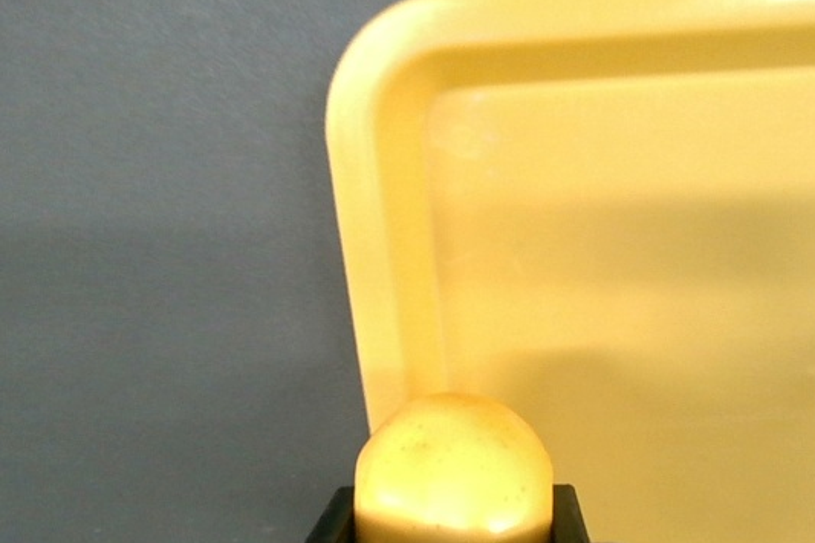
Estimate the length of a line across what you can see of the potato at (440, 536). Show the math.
Actual size ≈ 4.6 cm
Opposite edges: (357, 536), (549, 536)
Size in the image = 549 − 357 = 192 px
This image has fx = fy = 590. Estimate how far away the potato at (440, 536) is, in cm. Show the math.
Distance = focal length × actual size ÷ size in the image = 590 × 4.6 ÷ 192 = 14.1 cm
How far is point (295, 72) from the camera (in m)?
0.189
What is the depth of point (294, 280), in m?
0.210
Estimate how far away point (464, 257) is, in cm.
20.5
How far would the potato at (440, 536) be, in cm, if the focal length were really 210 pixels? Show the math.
Distance = focal length × actual size ÷ size in the image = 210 × 4.6 ÷ 192 = 5.0 cm
